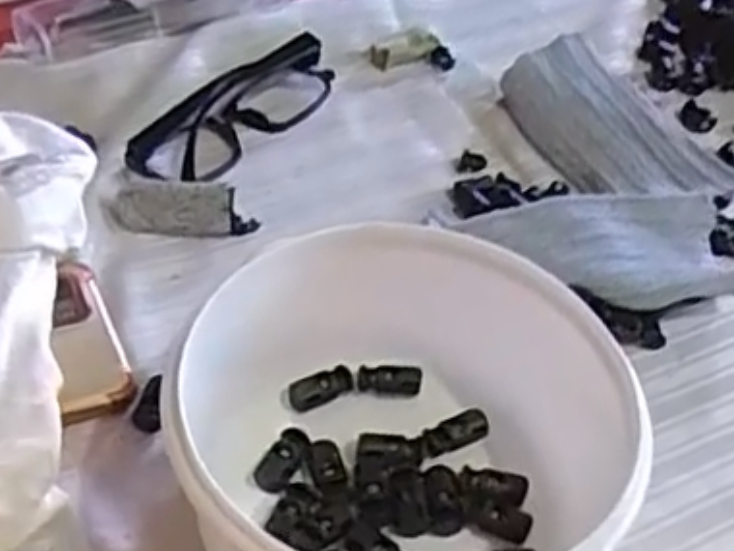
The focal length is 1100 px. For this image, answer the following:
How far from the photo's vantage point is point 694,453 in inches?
18.24

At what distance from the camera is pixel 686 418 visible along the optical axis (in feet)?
1.560

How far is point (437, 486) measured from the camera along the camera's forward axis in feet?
1.401

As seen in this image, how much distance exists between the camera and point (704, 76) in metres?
0.660

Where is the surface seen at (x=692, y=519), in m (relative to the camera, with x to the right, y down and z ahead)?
(0.130, 0.097, 0.438)

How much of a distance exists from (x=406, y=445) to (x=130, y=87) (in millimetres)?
290

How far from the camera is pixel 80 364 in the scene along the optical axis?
1.494 feet

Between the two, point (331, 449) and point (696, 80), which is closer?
point (331, 449)

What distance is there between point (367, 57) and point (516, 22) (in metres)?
0.114

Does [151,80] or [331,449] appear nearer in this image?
[331,449]

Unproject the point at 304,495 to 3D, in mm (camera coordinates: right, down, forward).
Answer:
(-24, 85, 420)

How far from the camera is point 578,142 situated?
611 millimetres

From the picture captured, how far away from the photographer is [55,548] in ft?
1.314

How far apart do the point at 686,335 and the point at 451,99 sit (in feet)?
0.689

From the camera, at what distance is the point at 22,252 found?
44.8 centimetres

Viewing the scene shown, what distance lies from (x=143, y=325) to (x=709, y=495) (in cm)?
25.1

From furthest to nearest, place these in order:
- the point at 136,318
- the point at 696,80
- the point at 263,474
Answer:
the point at 696,80, the point at 136,318, the point at 263,474

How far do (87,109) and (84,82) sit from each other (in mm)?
15

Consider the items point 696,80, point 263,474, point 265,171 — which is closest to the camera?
point 263,474

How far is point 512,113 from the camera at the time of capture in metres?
0.624

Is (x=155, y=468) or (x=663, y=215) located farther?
(x=663, y=215)

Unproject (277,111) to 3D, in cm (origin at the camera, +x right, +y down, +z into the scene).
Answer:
(-5.1, -9.2, 62.4)

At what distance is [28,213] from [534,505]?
239mm
